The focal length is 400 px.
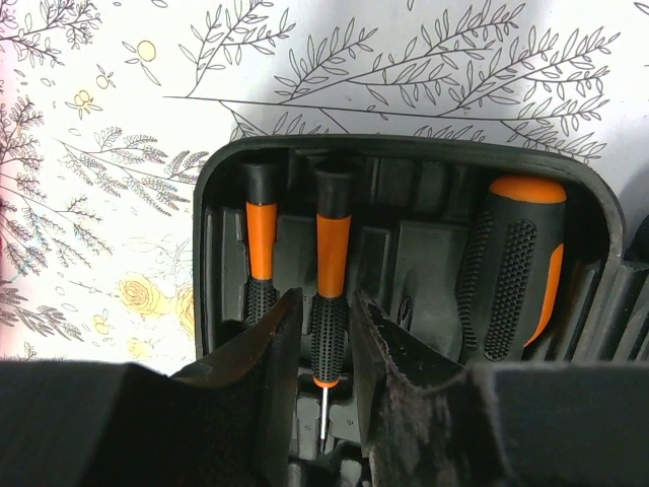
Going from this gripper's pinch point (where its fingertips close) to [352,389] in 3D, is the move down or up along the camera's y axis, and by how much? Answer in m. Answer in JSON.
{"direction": "down", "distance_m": 0.043}

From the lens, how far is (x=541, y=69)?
0.131 metres

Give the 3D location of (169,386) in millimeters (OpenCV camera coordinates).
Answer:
(-15, 13, 37)

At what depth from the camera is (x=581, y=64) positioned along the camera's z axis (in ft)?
0.419

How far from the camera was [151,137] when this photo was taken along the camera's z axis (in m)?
0.176

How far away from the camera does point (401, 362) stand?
0.258 ft

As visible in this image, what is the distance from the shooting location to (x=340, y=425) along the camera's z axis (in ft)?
0.594

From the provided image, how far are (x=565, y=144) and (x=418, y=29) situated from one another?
65 mm

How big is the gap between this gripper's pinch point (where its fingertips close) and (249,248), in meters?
0.036

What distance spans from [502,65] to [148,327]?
8.36 inches

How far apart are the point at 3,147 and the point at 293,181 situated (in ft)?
0.529

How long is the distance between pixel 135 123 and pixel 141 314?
0.104 metres

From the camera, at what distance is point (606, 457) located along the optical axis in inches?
1.14

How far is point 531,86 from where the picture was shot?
134 millimetres

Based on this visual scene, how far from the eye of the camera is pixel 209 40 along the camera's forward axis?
15.4 cm

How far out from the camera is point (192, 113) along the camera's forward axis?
0.549 ft

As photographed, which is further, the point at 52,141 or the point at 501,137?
the point at 52,141

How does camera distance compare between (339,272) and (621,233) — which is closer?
(621,233)

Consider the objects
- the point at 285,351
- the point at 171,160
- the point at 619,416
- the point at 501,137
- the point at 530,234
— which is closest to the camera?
the point at 619,416

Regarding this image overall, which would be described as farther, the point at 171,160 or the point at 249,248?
the point at 171,160

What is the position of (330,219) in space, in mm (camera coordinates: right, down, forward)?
(1, -10, 134)

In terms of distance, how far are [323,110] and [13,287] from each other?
8.74 inches

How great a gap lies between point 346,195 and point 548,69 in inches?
3.12

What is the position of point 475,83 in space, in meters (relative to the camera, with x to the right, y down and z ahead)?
(0.051, -0.057, 0.137)

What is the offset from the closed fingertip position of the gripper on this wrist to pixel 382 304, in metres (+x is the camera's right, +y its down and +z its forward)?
(0.022, 0.003, 0.003)

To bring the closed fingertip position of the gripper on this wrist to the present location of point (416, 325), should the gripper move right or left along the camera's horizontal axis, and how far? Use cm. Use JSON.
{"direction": "right", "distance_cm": 3.6}

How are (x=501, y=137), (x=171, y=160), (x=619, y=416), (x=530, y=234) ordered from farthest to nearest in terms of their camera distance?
1. (x=171, y=160)
2. (x=501, y=137)
3. (x=530, y=234)
4. (x=619, y=416)
